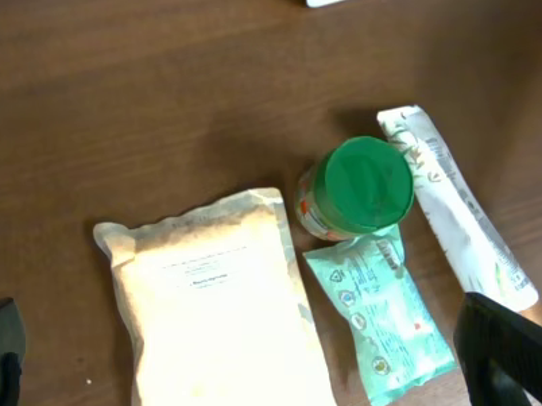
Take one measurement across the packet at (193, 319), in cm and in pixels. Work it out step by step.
Real size: about 13.3 cm
Endpoints: (131, 334), (305, 295)
Size in the image = sqrt((305 - 131)^2 + (334 - 295)^2) = 178 px
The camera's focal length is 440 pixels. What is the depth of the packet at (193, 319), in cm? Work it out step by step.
Depth = focal length * real size / size in the image = 440 * 13.3 / 178 = 32.9 cm
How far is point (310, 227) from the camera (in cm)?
34.9
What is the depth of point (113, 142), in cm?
36.6
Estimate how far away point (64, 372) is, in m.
0.315
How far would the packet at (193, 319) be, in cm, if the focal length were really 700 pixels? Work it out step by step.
Depth = focal length * real size / size in the image = 700 * 13.3 / 178 = 52.3 cm
